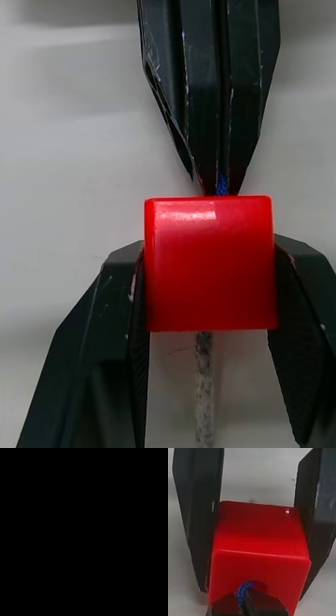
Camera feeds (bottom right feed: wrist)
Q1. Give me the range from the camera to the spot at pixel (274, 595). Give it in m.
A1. Depth: 0.107 meters.

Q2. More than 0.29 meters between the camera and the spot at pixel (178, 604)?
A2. no

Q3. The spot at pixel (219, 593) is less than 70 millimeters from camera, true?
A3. no

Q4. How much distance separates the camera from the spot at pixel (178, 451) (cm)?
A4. 10.7 centimeters from the camera.

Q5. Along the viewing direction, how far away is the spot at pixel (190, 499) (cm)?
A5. I'd say 10.6 centimeters.

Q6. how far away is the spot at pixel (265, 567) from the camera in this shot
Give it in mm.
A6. Maybe 101 millimeters.

